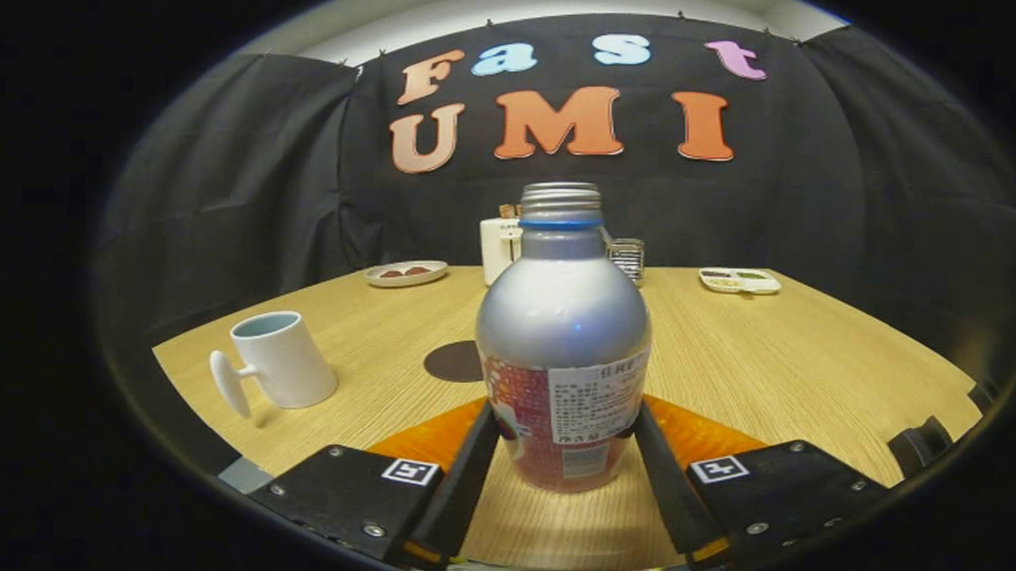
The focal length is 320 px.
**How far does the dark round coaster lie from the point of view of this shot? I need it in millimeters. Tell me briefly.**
338 mm from the camera.

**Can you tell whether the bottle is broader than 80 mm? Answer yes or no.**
no

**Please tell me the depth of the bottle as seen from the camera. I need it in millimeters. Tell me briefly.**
Roughly 97 mm.

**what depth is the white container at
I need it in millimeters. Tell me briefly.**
Its depth is about 667 mm.

